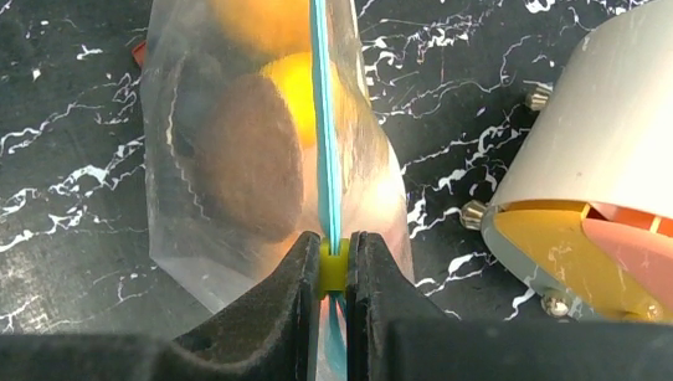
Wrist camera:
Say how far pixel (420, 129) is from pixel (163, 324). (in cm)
24.6 centimetres
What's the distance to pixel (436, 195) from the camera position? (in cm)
44.8 centimetres
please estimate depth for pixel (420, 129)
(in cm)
44.5 centimetres
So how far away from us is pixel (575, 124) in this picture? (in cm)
33.1 centimetres
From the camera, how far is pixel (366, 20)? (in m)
0.432 metres
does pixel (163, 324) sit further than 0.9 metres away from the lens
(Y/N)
N
